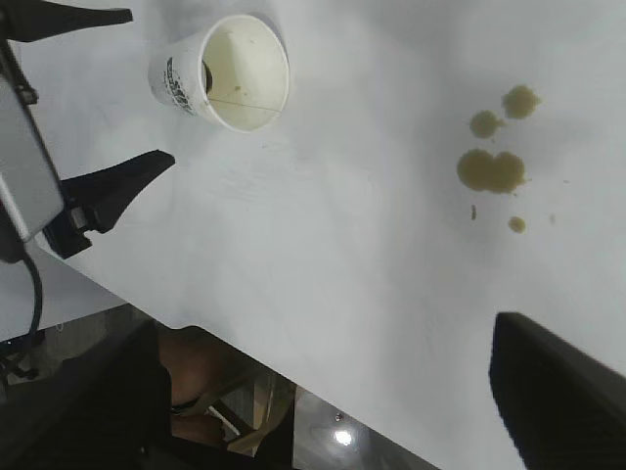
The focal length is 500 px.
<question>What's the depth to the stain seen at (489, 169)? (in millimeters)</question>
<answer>Close to 319 mm.</answer>
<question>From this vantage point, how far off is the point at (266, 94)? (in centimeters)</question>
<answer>It's roughly 41.1 cm from the lens.</answer>
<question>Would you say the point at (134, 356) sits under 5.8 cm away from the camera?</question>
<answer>no</answer>
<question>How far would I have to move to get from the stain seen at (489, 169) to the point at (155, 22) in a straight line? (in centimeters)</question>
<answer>My estimate is 36.5 cm.</answer>
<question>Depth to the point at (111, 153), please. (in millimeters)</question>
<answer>Its depth is about 575 mm.</answer>
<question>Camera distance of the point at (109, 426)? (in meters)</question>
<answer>Its depth is about 0.095 m.</answer>
